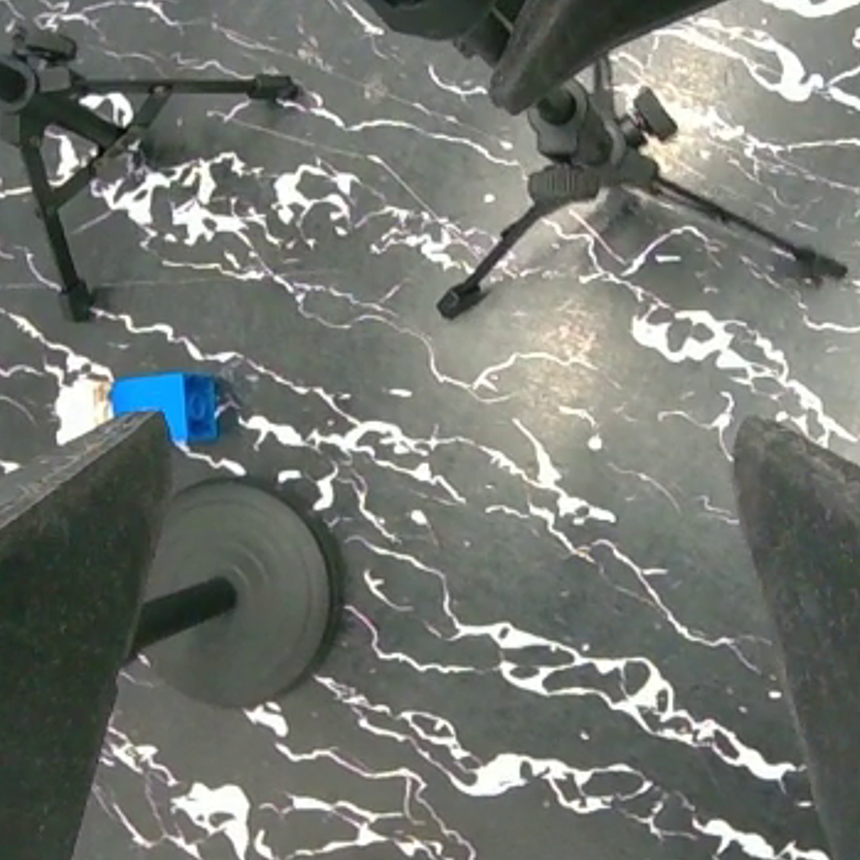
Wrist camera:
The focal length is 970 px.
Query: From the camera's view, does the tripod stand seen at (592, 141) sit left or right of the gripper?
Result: right
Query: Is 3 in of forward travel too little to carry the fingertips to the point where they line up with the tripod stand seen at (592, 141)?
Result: yes
